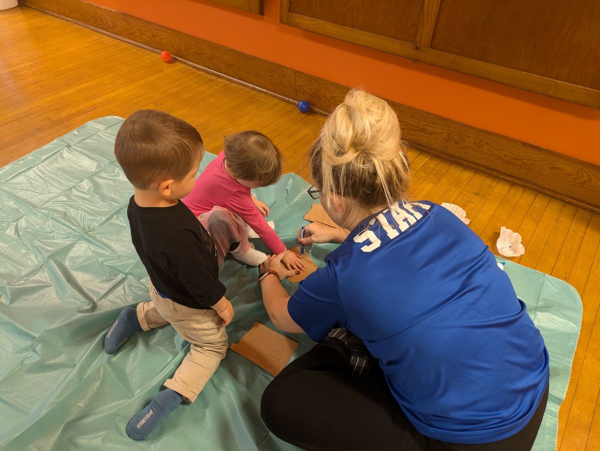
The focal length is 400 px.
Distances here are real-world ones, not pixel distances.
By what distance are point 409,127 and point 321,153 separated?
5.45 ft

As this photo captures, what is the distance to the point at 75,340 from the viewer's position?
4.52ft

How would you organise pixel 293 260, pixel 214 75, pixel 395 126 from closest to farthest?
pixel 395 126 < pixel 293 260 < pixel 214 75

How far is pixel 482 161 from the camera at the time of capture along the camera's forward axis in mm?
2248

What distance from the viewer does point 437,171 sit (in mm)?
2275

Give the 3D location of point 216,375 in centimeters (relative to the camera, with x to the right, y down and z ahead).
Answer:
(-28, 50, 134)

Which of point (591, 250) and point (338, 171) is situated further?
point (591, 250)

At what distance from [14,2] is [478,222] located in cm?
465

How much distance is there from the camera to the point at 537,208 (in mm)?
2062

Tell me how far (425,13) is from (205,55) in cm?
174

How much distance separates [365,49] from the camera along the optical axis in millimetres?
2281

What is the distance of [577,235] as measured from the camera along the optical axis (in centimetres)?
192

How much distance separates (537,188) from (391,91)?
97 centimetres

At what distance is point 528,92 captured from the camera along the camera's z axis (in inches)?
75.6

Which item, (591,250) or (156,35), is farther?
(156,35)

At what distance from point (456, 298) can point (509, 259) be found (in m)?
1.14

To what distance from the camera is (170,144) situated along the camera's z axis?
3.00 ft

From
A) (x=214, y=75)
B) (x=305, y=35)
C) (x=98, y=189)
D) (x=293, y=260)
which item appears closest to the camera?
(x=293, y=260)

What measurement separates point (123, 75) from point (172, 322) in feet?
8.08

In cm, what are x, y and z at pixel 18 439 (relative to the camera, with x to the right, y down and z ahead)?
(-80, 60, 112)

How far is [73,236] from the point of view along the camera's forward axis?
1.74 metres

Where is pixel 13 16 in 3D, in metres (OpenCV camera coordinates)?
(-2.70, -1.97, 3.75)

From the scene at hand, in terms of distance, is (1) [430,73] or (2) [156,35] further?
(2) [156,35]
